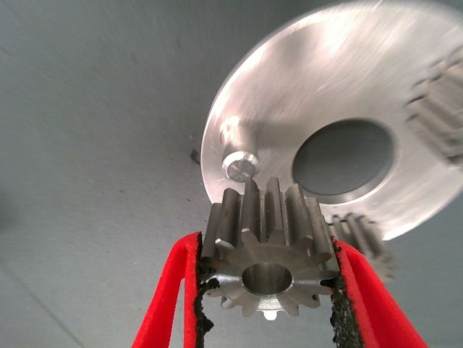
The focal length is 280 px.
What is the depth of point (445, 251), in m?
0.19
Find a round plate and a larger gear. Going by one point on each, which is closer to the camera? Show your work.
Round plate: at (351, 61), depth ≈ 11.2 cm
Larger gear: at (268, 255), depth ≈ 7.9 cm
Compare the depths: 7.9 < 11.2
Closer: larger gear
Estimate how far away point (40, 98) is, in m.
0.12
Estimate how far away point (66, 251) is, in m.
0.18
